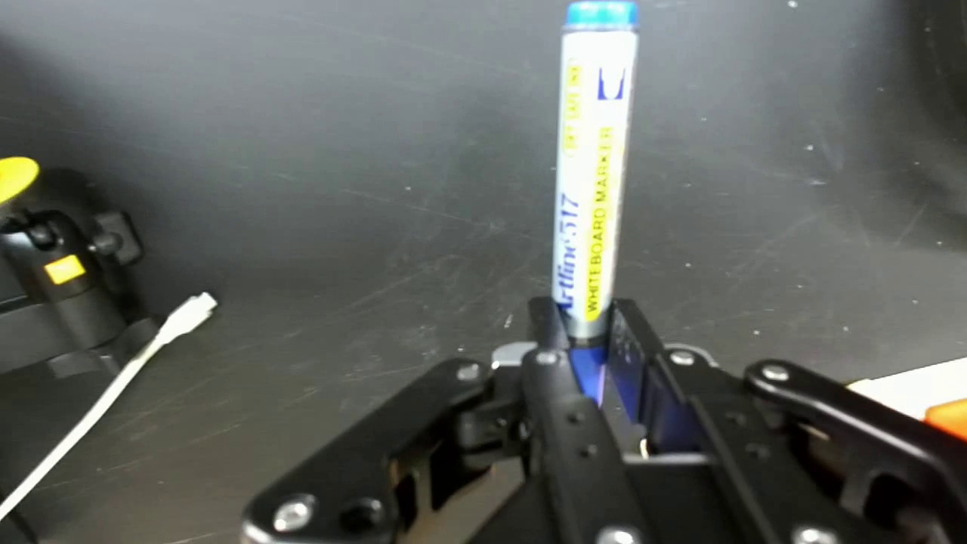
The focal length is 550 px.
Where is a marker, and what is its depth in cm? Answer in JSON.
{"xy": [599, 40], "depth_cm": 13.4}
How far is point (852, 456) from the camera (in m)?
0.10
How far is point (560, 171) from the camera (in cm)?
15.3
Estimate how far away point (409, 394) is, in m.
0.11
